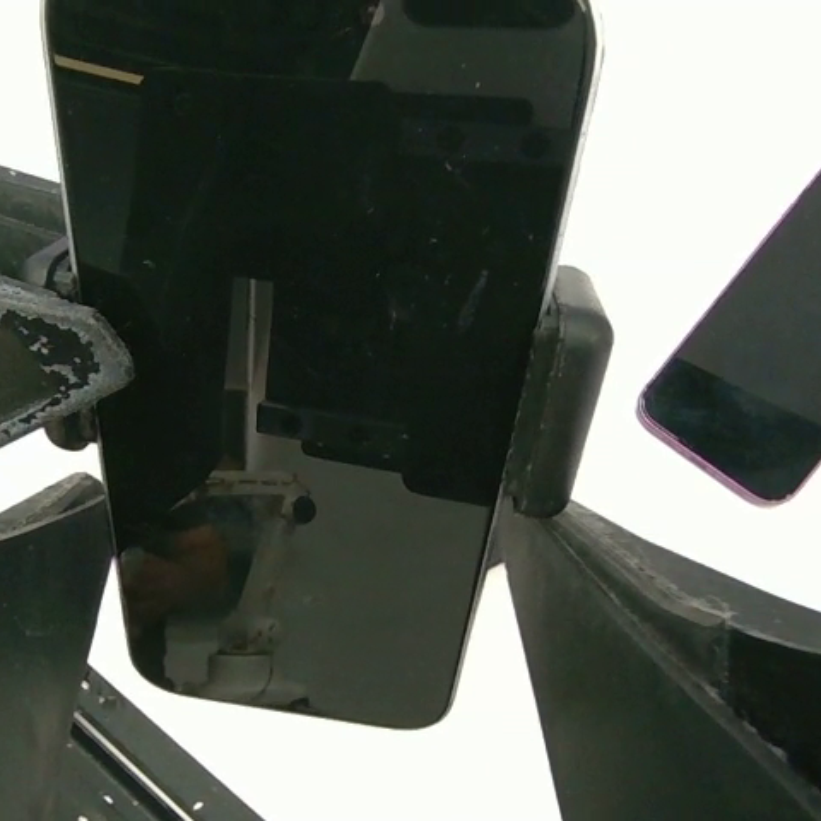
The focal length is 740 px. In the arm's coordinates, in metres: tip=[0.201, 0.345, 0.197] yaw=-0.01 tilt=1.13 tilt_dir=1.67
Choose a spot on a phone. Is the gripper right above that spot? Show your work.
Phone: at (318, 342)
Going straight down, the gripper lands at: (307, 497)
Gap right in the picture ≈ 0.013 m
Gap up in the picture ≈ 0.017 m
Picture right, in the arm's axes = (cos(yaw), sin(yaw)) = (cos(-0.01), sin(-0.01)) = (1.000, -0.010)
Picture up, in the arm's axes = (-sin(yaw), cos(yaw)) = (0.010, 1.000)
Move = gap right × picture right + gap up × picture up = 0.013 × (1.000, -0.010) + 0.017 × (0.010, 1.000) = (0.013, 0.017) m
Goal = tip + move = (0.201, 0.345) + (0.013, 0.017) = (0.214, 0.362) m
Distance to move = √(0.013² + 0.017²) = 0.021 m
Lined up (within 0.02 m)? 0.021 ≥ 0.02, so no
